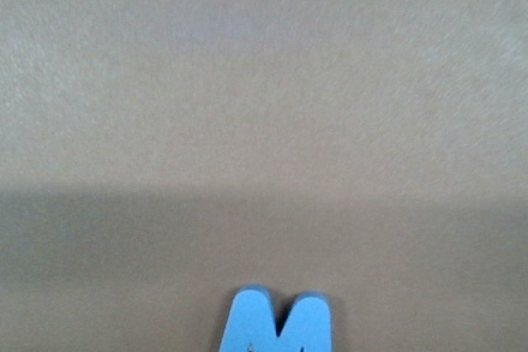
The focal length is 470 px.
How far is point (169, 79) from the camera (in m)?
0.135
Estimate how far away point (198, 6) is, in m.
0.131
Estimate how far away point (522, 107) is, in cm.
13.4
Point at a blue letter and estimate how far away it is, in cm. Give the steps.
Position in the image: (249, 332)
Edges: (225, 330), (330, 342)
Span in the image = √((330 - 225)² + (342 - 330)²) = 106 px
True span ≈ 3.2 cm
Distance = focal length × true span / span in the image = 470 × 3.2 / 106 = 14.2 cm
